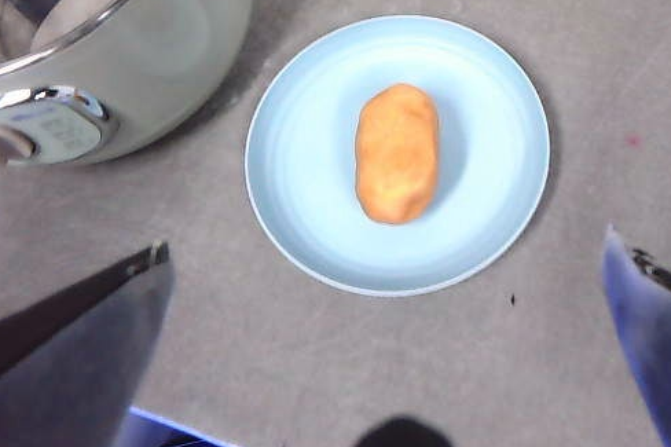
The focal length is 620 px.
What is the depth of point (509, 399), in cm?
35.9
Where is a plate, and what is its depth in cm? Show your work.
Pixel: (492, 101)
Opposite edges: (245, 156), (550, 156)
Size in the image = 550 − 245 = 305 px
True size ≈ 19.9 cm
Distance from the camera = focal length × true size / size in the image = 620 × 19.9 / 305 = 40.5 cm
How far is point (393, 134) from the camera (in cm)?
37.0
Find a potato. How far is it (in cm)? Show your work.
Pixel: (399, 153)
Opposite edges: (397, 84), (397, 223)
Size in the image = 223 − 84 = 139 px
True size ≈ 8.7 cm
Distance from the camera = focal length × true size / size in the image = 620 × 8.7 / 139 = 38.8 cm
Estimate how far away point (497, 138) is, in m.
0.416
